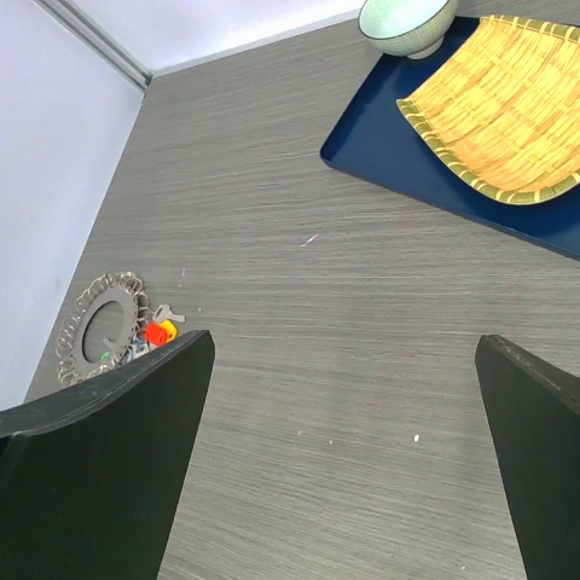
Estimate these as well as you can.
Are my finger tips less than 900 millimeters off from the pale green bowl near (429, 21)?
yes
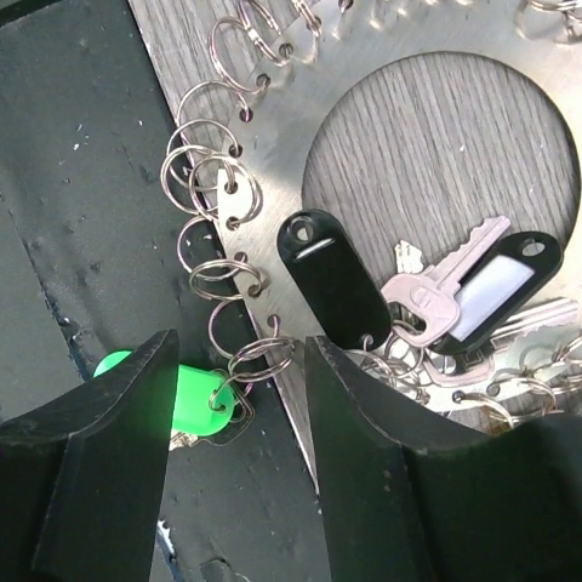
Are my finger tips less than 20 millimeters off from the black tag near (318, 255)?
no
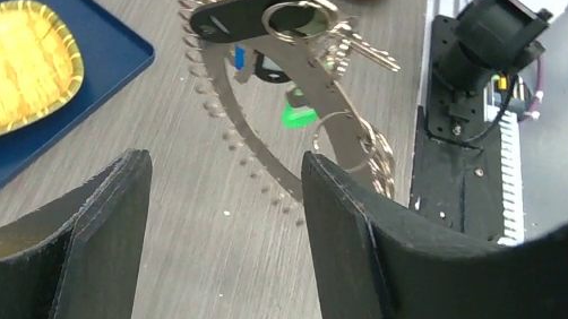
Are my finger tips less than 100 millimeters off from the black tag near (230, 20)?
yes
